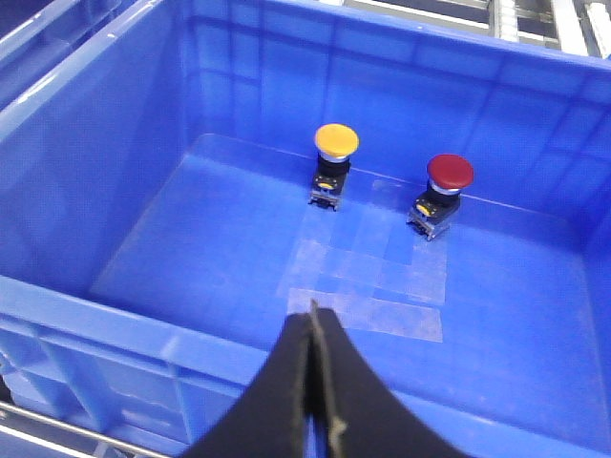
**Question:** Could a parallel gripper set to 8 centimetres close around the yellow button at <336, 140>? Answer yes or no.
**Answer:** Yes

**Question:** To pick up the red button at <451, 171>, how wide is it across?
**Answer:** It's about 3.7 centimetres across.

